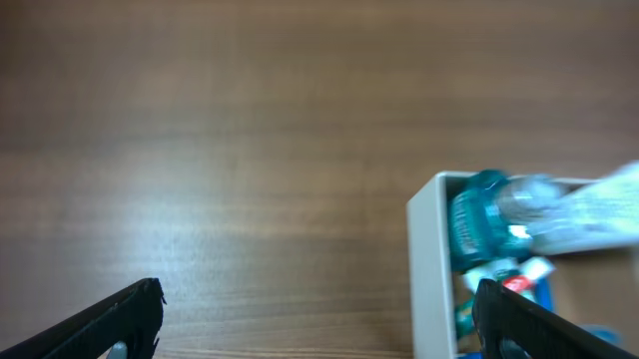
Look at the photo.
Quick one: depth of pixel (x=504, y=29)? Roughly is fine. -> 50 cm
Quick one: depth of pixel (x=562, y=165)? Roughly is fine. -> 42 cm
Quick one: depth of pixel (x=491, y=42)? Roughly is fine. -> 49 cm
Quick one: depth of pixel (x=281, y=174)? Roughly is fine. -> 41 cm
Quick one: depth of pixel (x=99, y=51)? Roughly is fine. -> 47 cm
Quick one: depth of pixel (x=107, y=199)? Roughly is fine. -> 39 cm
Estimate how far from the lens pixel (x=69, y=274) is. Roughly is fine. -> 36 cm
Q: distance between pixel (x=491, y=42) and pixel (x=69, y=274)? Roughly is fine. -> 65 cm
